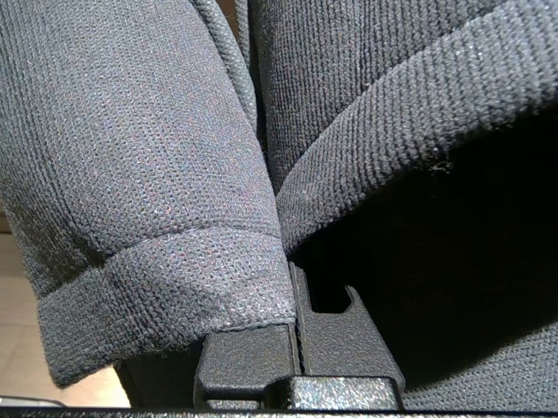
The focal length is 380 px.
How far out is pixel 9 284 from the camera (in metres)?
0.790

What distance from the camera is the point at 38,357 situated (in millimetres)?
689

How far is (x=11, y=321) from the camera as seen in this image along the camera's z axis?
0.733 m

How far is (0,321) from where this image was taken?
0.728m

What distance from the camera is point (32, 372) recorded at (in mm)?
670

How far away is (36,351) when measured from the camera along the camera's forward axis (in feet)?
2.281

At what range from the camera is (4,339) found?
704mm
